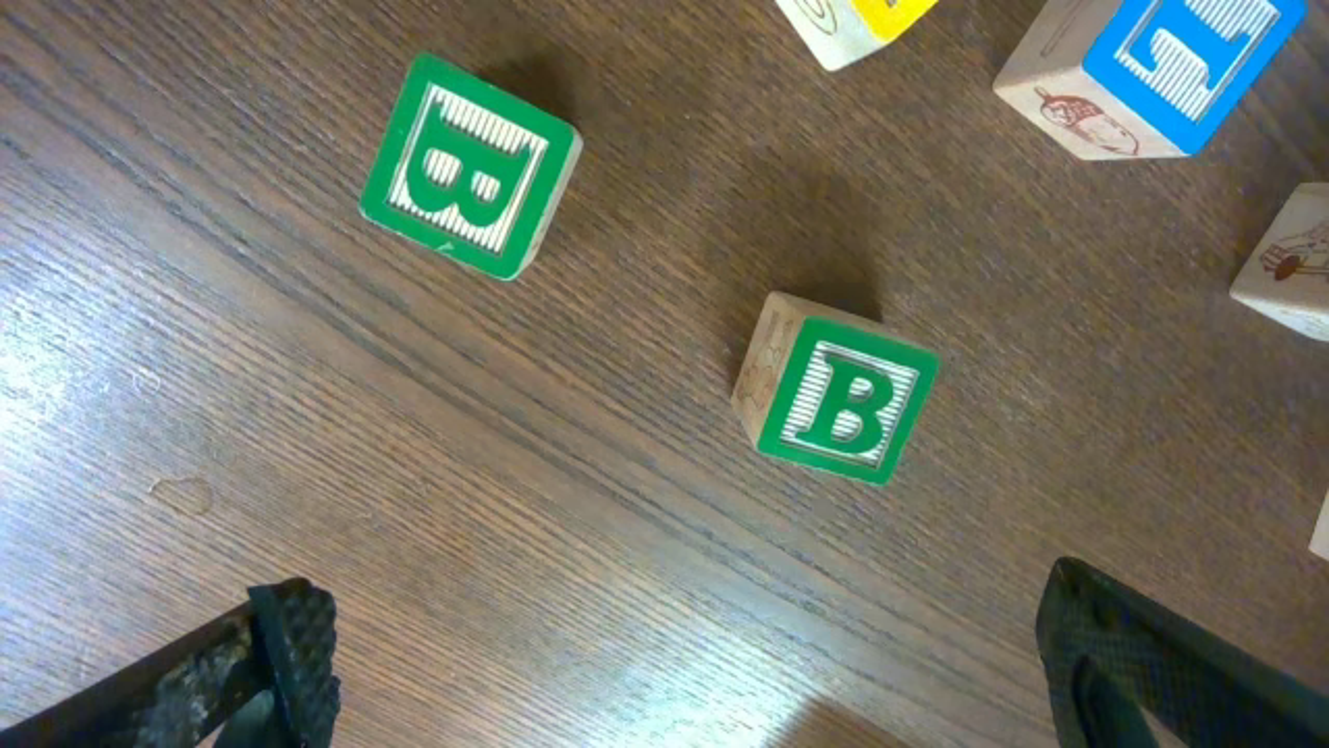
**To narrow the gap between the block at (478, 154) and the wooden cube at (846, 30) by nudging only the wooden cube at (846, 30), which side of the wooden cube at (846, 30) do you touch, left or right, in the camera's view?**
Right

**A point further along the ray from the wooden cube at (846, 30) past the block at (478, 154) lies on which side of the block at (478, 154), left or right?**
Left

